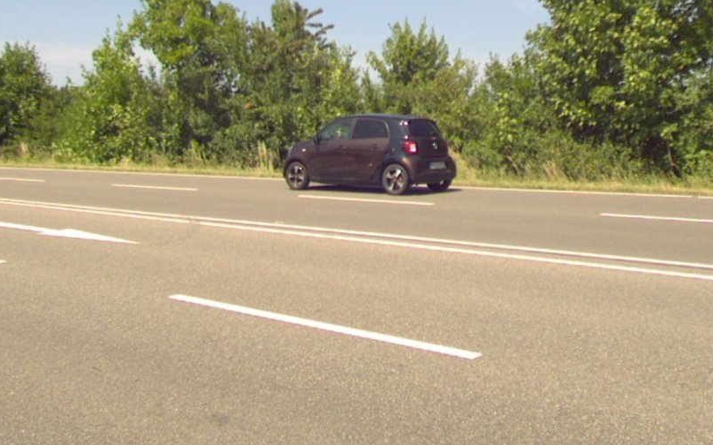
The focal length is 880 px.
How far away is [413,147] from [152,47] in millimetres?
17572

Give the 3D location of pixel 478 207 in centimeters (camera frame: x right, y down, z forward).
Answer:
(202, -27, 1472)

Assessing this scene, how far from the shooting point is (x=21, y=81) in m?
41.4

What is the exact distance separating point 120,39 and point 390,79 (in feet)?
35.2

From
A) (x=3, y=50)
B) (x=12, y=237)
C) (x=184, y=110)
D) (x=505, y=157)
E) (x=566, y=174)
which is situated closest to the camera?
(x=12, y=237)

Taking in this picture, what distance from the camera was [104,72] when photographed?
34.1 m

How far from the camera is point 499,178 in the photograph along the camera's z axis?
1591 centimetres

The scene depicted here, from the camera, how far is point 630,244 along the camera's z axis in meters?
10.2

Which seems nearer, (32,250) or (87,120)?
(32,250)

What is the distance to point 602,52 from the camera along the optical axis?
21.3 meters

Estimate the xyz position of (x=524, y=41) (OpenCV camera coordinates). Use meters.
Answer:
(4.45, -4.68, 23.00)

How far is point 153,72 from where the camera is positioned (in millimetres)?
31643

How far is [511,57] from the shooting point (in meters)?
24.6

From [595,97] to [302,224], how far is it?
35.6 feet

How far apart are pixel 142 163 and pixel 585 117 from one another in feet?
54.2

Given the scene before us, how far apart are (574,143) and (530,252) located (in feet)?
43.6

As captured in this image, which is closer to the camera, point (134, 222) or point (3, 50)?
point (134, 222)

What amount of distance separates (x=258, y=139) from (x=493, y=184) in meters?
14.4

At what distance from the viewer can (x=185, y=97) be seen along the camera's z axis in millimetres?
30972

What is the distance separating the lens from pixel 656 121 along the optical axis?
69.7 ft

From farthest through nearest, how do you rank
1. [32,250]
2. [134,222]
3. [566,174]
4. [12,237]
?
1. [566,174]
2. [134,222]
3. [12,237]
4. [32,250]

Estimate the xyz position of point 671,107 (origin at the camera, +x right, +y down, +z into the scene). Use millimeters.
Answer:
(8234, -2931, 22962)

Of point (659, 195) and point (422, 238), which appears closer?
point (422, 238)
